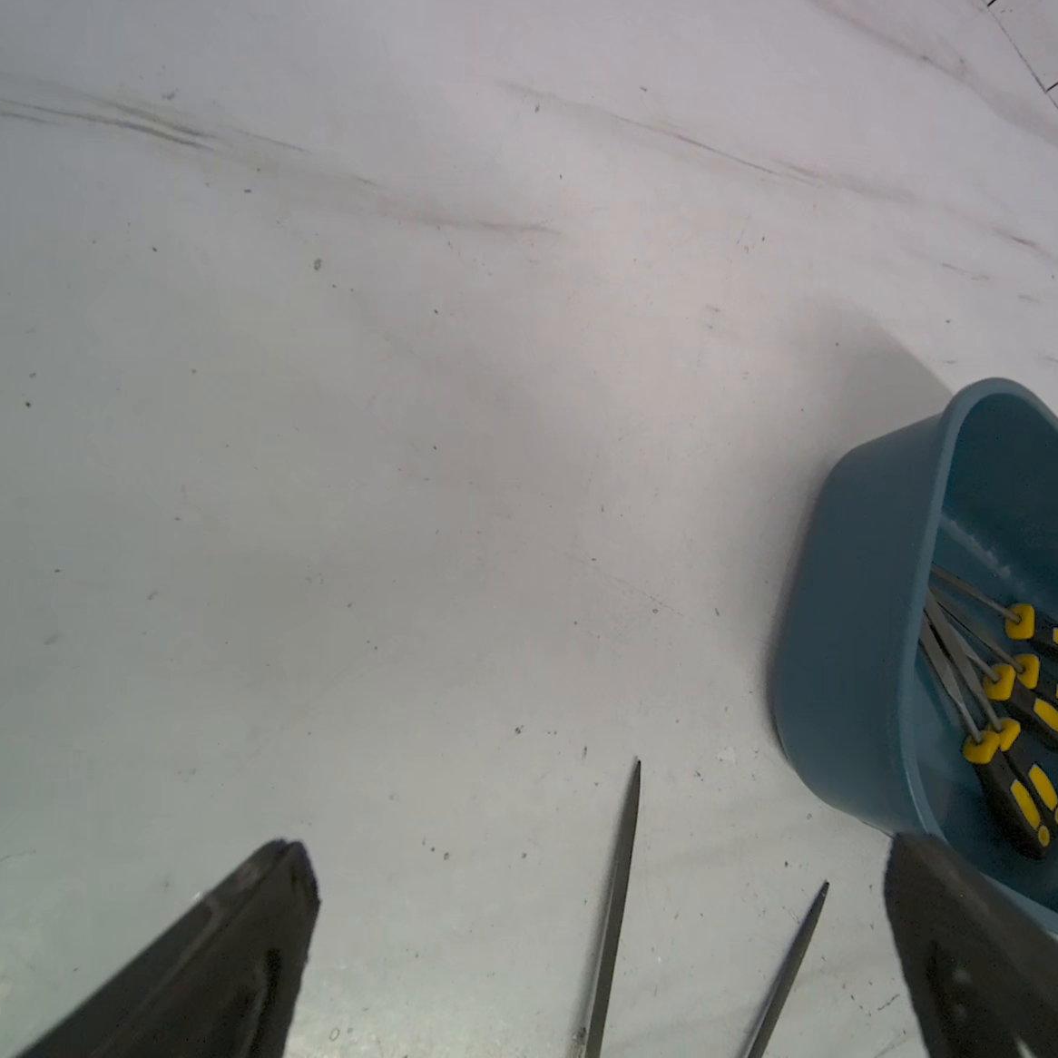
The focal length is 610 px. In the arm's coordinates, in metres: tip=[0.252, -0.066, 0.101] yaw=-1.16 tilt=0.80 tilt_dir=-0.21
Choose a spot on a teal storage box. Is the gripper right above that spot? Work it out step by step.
Teal storage box: at (978, 493)
Going straight down, the gripper lands at: (414, 753)
Gap right in the image ≈ 0.244 m
Gap up in the image ≈ 0.087 m
Image right, in the arm's axes = (cos(yaw), sin(yaw)) = (cos(-1.16), sin(-1.16)) = (0.399, -0.917)
Image up, in the arm's axes = (-sin(yaw), cos(yaw)) = (0.917, 0.399)
Move = gap right × image right + gap up × image up = 0.244 × (0.399, -0.917) + 0.087 × (0.917, 0.399) = (0.177, -0.189) m
Target = tip + move = (0.252, -0.066) + (0.177, -0.189) = (0.429, -0.255) m
Length of the move = √(0.177² + (-0.189)²) = 0.259 m
Lined up (within 0.02 m)? 0.259 ≥ 0.02, so no
